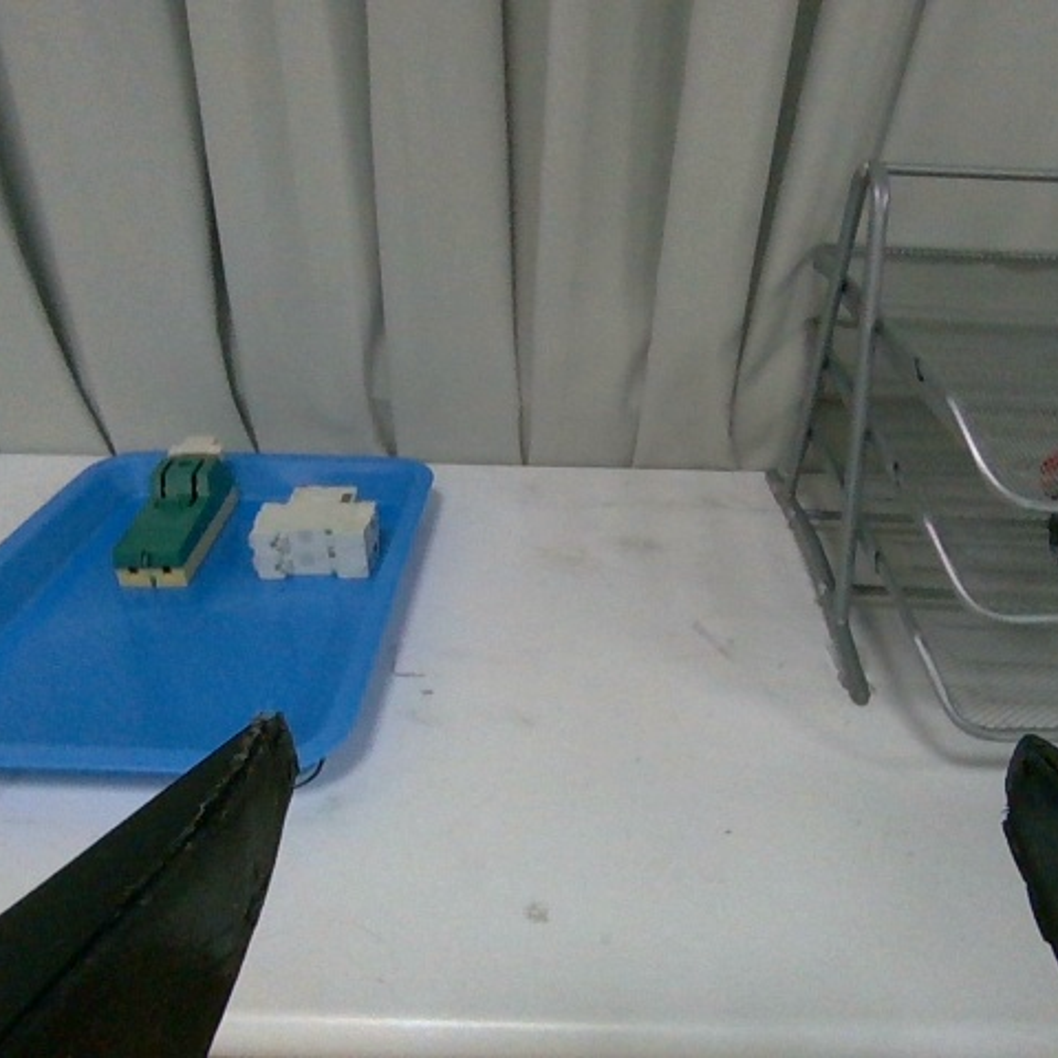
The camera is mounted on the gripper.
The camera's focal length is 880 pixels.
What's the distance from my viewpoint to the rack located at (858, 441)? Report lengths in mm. about 494 mm
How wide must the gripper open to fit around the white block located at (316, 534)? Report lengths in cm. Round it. about 8 cm
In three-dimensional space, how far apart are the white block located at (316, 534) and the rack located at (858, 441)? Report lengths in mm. about 338 mm
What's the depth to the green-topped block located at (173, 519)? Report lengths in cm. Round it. about 59 cm
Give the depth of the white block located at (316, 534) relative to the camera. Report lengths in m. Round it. about 0.57 m
